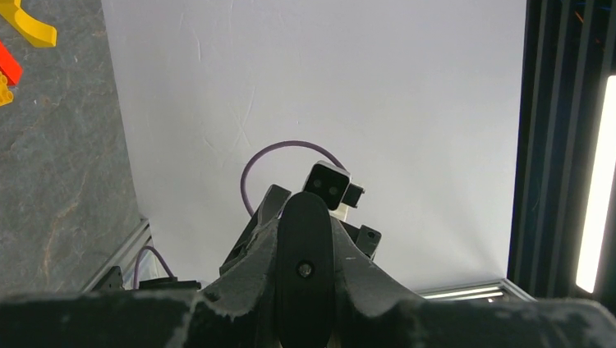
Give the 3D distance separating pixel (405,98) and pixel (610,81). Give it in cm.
approximately 158.8 centimetres

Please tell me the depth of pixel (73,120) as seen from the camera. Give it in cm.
approximately 53.0 centimetres

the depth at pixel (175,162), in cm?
approximately 79.0 centimetres

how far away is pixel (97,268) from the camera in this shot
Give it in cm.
approximately 56.0 centimetres

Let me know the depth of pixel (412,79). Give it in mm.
approximately 819 millimetres

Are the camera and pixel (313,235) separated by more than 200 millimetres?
no

